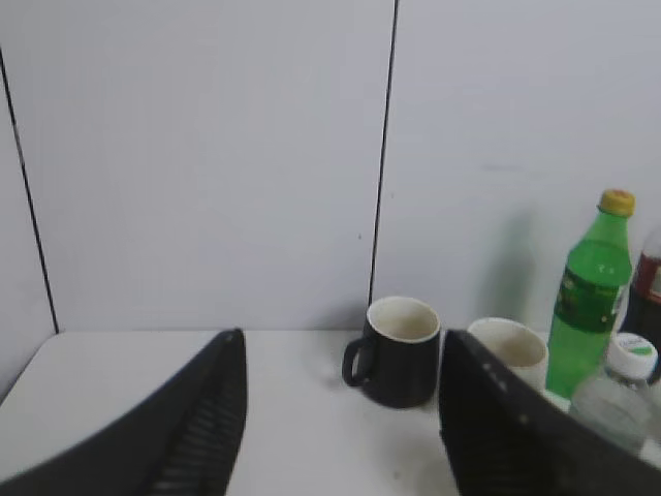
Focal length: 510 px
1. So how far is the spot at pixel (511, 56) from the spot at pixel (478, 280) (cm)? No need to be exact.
Roughly 28 centimetres.
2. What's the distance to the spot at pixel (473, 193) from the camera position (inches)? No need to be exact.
Roughly 24 inches.
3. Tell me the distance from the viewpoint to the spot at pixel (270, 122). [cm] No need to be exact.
Roughly 56 centimetres.
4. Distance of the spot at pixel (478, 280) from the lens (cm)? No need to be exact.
Roughly 66 centimetres.
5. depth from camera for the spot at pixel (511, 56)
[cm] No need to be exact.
Roughly 54 centimetres.
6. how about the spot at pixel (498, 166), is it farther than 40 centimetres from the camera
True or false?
True.
